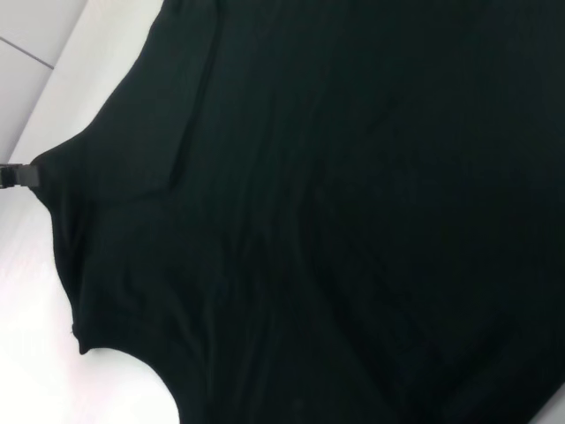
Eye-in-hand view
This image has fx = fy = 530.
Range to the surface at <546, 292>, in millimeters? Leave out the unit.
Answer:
215
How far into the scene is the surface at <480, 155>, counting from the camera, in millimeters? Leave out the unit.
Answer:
245
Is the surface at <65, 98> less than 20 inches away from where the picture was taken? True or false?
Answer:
false
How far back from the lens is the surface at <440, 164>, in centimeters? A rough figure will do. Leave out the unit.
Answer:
26
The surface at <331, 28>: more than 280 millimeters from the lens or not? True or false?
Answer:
true
